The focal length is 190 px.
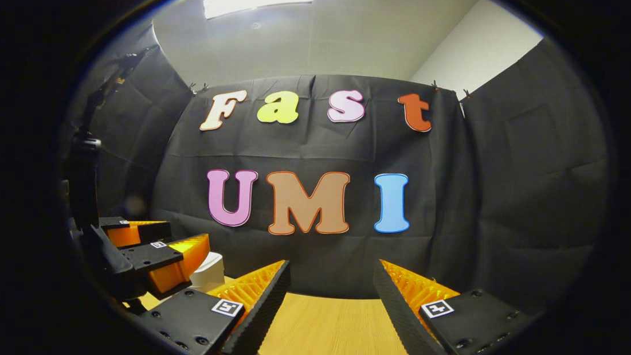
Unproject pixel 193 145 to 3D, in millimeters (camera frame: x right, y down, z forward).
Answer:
(-675, -213, 871)

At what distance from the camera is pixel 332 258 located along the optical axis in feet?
2.337

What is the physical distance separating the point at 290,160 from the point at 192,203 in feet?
1.826

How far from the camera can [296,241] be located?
75.1 cm

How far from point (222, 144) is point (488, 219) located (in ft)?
4.554

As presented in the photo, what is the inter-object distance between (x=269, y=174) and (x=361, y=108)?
0.578m

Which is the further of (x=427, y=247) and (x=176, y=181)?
(x=176, y=181)

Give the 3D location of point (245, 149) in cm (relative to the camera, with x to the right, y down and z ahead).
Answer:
(-35.5, -16.6, 90.0)

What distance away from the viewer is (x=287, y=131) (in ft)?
2.964

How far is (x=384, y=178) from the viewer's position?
2.493ft

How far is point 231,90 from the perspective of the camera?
103.8 centimetres

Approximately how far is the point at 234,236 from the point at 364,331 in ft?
2.332

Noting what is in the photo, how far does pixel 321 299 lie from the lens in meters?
0.637

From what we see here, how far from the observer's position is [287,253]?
0.746 m

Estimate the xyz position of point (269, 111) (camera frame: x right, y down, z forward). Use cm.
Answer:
(-25.2, -41.1, 95.6)

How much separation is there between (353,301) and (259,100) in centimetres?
125.2

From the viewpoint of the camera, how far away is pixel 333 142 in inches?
32.99

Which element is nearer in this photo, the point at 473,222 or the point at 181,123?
the point at 473,222

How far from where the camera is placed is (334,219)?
0.746 m

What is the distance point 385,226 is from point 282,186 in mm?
483

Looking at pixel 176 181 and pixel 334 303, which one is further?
pixel 176 181
